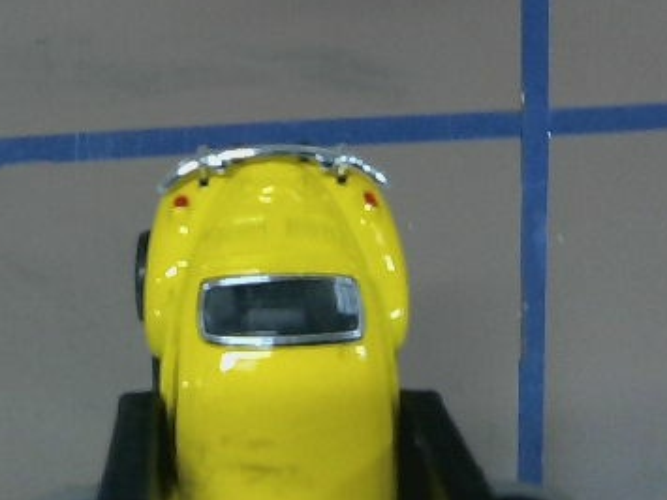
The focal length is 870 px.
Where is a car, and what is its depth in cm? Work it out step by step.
Location: (271, 264)
Edge pixels: (156, 361), (395, 361)
Span in pixels = 395 - 156 = 239 px
Actual span ~ 4.0 cm
Depth = focal length * actual span / span in pixels = 870 * 4.0 / 239 = 14.6 cm
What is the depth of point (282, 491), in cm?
13.7
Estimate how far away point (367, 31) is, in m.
0.30
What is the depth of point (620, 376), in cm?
33.1
